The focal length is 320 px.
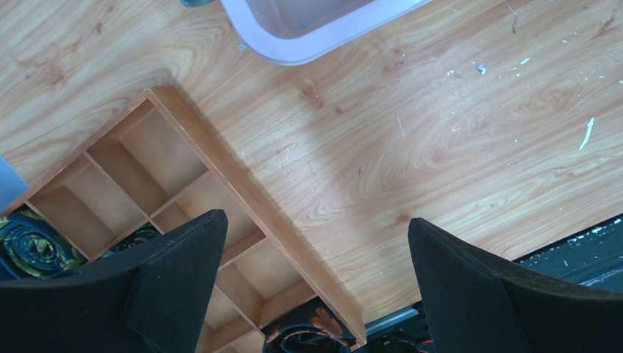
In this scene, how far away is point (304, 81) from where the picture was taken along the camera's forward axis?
0.312 meters

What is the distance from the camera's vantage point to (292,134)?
0.330 m

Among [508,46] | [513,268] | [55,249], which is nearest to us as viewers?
[513,268]

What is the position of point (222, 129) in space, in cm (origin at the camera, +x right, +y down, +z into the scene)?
(-9.7, -5.2, 32.8)

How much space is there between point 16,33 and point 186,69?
161mm

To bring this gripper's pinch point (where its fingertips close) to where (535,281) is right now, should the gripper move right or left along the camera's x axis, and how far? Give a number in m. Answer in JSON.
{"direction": "right", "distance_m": 0.053}

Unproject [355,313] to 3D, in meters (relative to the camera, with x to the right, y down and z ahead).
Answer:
(0.047, 0.162, 0.384)

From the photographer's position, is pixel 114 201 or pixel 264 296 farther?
pixel 264 296

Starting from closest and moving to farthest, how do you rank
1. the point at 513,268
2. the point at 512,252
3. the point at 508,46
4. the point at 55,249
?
the point at 513,268
the point at 508,46
the point at 55,249
the point at 512,252

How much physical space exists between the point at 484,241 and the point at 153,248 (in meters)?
0.371

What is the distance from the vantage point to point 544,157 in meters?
0.335

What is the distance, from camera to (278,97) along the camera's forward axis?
12.50 inches

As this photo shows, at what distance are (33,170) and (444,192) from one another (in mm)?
452

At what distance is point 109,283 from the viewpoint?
2.68 inches

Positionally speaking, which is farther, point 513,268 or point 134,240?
point 134,240

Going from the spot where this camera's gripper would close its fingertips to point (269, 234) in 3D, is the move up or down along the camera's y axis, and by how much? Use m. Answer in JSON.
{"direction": "down", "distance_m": 0.036}

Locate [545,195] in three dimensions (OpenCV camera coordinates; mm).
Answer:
(254, 17, 349)

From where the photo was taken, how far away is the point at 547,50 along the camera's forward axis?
301 millimetres

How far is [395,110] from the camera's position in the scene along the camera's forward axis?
32.1 cm

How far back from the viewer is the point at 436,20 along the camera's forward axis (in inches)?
11.57

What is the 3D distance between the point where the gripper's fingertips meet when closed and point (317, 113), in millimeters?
193

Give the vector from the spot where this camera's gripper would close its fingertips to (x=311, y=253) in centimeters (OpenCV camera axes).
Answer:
(-0.6, 6.7, 22.1)

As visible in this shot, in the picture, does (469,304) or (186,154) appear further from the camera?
(186,154)

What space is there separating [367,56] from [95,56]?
0.868ft

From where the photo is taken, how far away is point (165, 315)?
0.093m

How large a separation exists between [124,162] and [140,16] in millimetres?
141

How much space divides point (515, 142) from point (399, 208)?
0.455ft
